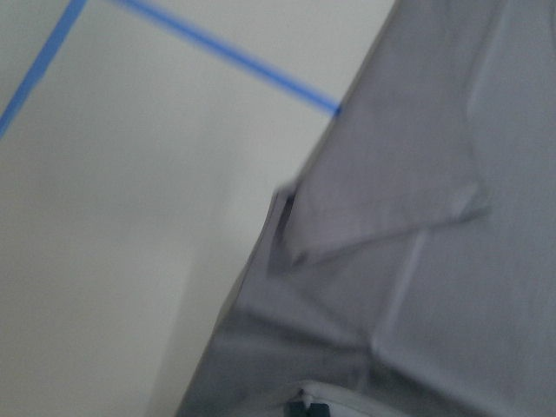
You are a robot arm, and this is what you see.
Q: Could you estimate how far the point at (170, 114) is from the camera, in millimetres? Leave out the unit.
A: 280
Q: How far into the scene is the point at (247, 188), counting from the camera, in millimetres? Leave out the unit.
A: 284
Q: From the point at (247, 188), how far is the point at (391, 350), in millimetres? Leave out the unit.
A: 155
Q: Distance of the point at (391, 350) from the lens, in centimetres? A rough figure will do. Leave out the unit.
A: 29
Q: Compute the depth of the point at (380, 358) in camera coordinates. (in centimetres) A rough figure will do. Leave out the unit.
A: 29
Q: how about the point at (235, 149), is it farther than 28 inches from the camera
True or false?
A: False.
